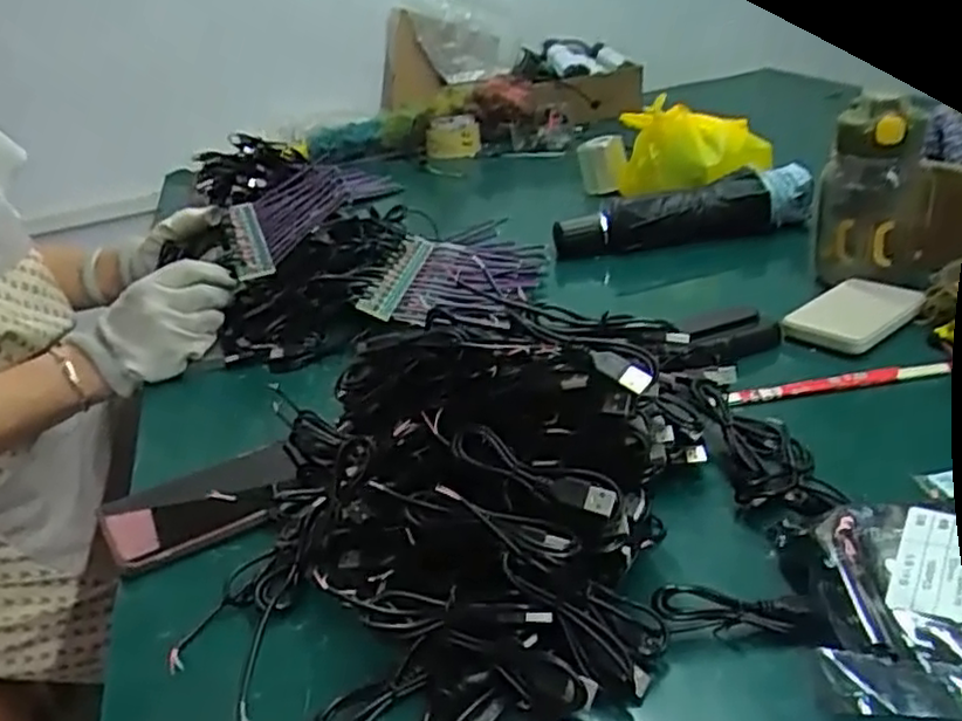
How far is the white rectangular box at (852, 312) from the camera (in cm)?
64.4
